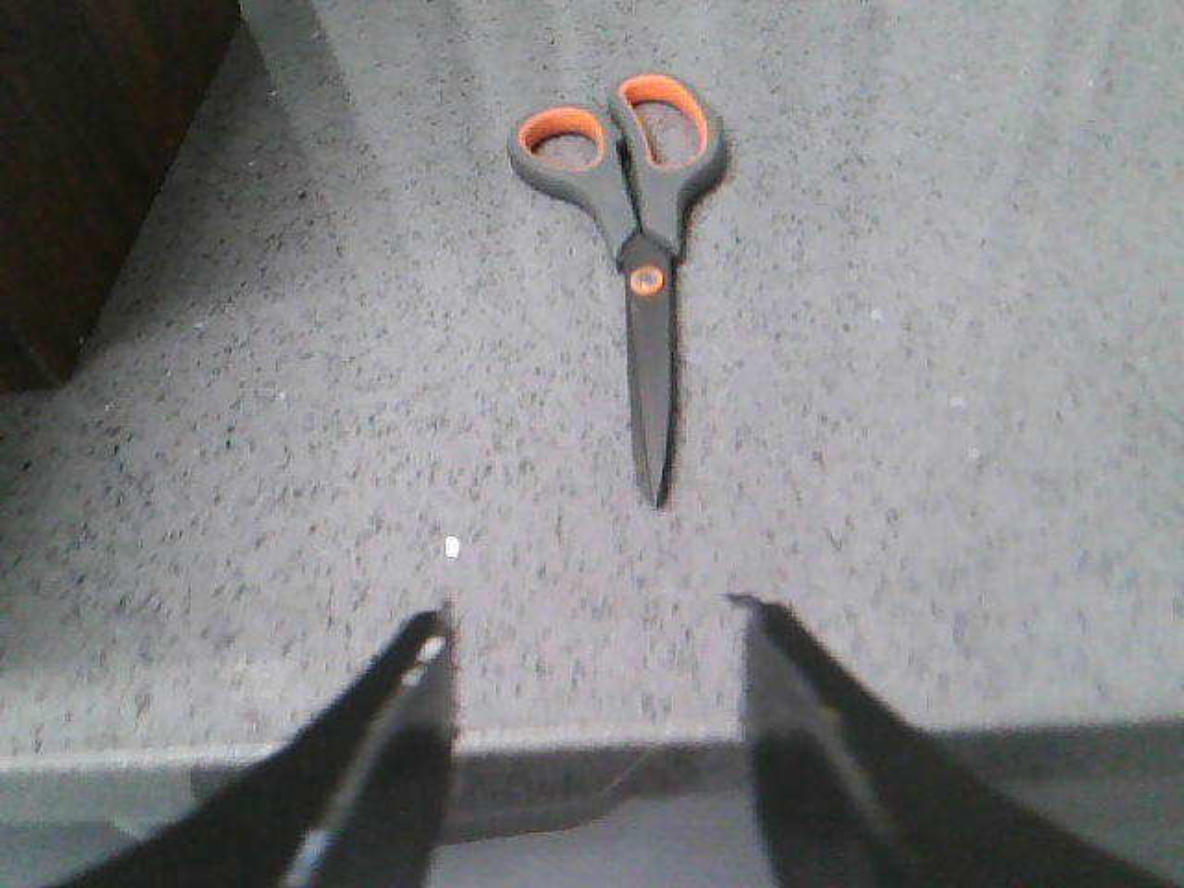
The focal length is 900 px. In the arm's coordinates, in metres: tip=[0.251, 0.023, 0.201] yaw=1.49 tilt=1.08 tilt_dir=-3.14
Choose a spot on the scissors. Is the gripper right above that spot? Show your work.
Scissors: at (639, 195)
Going straight down, the gripper lands at: (679, 873)
Offset right in the image ≈ 0.004 m
Offset up in the image ≈ 0.217 m
Image right, in the arm's axes = (cos(yaw), sin(yaw)) = (cos(1.49), sin(1.49)) = (0.081, 0.997)
Image up, in the arm's axes = (-sin(yaw), cos(yaw)) = (-0.997, 0.081)
Move = offset right · image right + offset up · image up = 0.004 · (0.081, 0.997) + 0.217 · (-0.997, 0.081) = (-0.216, 0.022) m
Target = tip + move = (0.251, 0.023) + (-0.216, 0.022) = (0.035, 0.045) m
Length of the move = √((-0.216)² + 0.022²) = 0.217 m
Lined up (within 0.02 m)? 0.217 ≥ 0.02, so no
